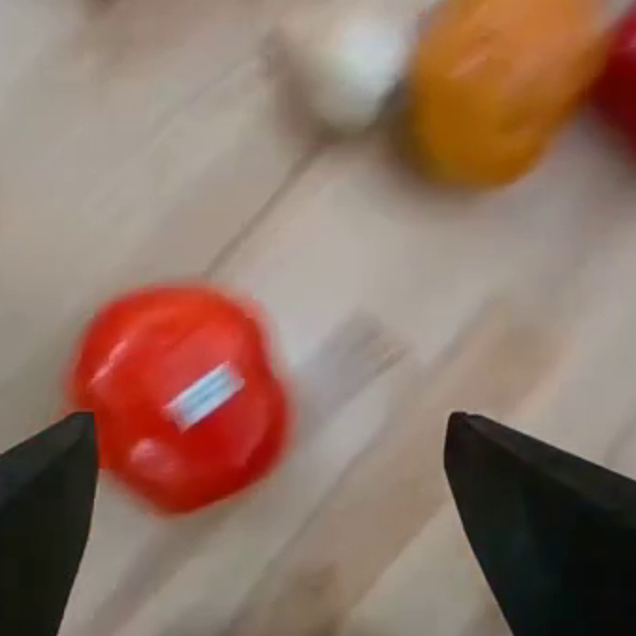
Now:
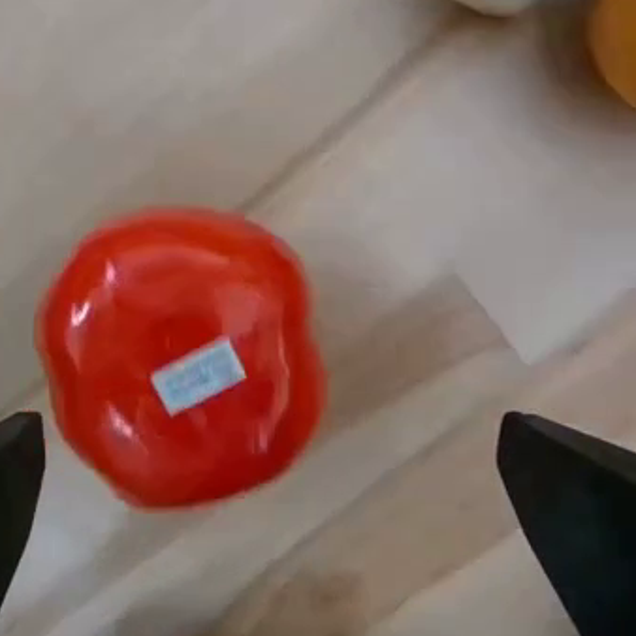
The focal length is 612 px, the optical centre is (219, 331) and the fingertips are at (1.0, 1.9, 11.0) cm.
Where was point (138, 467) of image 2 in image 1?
[163, 476]
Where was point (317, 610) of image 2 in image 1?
[310, 599]
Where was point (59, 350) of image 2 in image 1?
[90, 396]
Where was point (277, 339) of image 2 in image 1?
[252, 366]
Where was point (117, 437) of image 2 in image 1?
[146, 453]
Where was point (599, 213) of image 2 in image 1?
[447, 256]
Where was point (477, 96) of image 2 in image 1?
[346, 192]
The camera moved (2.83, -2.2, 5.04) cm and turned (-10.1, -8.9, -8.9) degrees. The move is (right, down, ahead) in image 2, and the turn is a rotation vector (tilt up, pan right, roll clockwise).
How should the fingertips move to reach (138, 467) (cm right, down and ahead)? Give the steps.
Same point in image 1: (163, 476)
Lens distortion: small
Corrected for the turn = (163, 476) rotated by (10.1, 8.9, 8.9) degrees = (245, 363)
Parallax in x = 245 - 138 = 107 px
Pixels from centre = 245 - 219 = 26 px
Depth = (focal length · move right - pixels from centre · move ahead) / parallax = (612 · 2.83 - 26 · 5.04) / 107 = (1731.96 - 131.04) / 107 = 1600.92 / 107 = 15.0 cm
Right of the camera = (x - centre x) · depth / focal length = (138 - 219) · 15.0 / 612 = -2.0 cm
Down from the camera = (y - centre y) · depth / focal length = (467 - 331) · 15.0 / 612 = 3.3 cm
From the fingertips = (right, down, depth) - fingertips = (-2.0, 3.3, 15.0) - (1.0, 1.9, 11.0) = (-3.0, 1.4, 4.0) cm
Between the fingers? no
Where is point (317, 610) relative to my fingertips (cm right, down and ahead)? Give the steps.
Same point in image 1: (310, 599)
Lens distortion: small
Corrected for the turn = (310, 599) rotated by (10.1, 8.9, 8.9) degrees = (368, 502)
Parallax in y = 502 - 610 = -108 px
Pixels from centre = 502 - 331 = 171 px
Depth = (focal length · move down - pixels from centre · move ahead) / parallax = (612 · (-2.2) - 171 · 5.04) / (-108) = (-1346.4 - 861.84) / (-108) = -2208.24 / (-108) = 20.4 cm
Right of the camera = (x - centre x) · depth / focal length = (317 - 219) · 20.4 / 612 = 3.3 cm
Down from the camera = (y - centre y) · depth / focal length = (610 - 331) · 20.4 / 612 = 9.3 cm
From the fingertips = (right, down, depth) - fingertips = (3.3, 9.3, 20.4) - (1.0, 1.9, 11.0) = (2.3, 7.4, 9.4) cm
Between the fingers? no
